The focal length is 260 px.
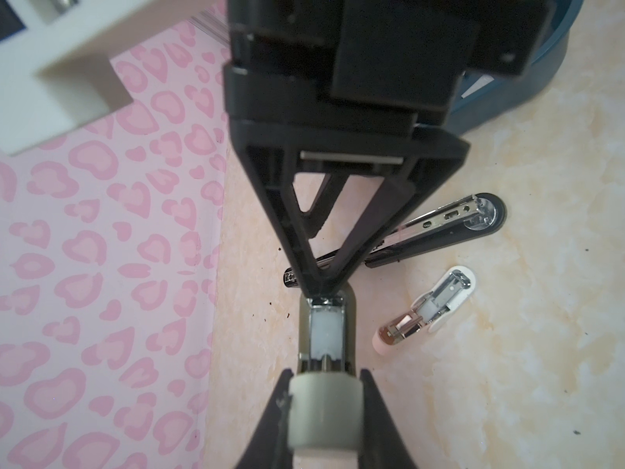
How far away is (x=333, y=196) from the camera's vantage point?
14.3 cm

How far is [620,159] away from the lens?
0.593ft

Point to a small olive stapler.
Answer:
[327, 337]

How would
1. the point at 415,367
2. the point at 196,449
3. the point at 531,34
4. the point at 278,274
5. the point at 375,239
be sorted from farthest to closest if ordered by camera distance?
the point at 196,449 → the point at 278,274 → the point at 415,367 → the point at 375,239 → the point at 531,34

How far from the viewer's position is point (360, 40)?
47 mm

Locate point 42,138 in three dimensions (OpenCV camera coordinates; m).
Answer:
(-0.075, -0.025, 0.076)

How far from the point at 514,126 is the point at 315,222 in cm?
21.8

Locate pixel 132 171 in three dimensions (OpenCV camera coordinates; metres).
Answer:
(-0.376, -0.123, 0.567)

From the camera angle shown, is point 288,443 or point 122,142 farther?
point 122,142

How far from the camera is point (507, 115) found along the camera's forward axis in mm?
236

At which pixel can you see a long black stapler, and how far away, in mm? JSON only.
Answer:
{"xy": [446, 223], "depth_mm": 237}

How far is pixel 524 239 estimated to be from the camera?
0.216 meters

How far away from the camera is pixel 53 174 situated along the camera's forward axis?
488 millimetres

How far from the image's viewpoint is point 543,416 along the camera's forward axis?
194mm

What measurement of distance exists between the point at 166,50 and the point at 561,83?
755 mm

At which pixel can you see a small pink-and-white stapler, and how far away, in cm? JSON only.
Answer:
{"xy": [430, 309], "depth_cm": 24.6}

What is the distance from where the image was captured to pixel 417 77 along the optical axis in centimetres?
5.1

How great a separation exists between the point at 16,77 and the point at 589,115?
0.322m

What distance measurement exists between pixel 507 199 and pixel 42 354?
0.697m

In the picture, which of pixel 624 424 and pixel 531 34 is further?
pixel 624 424
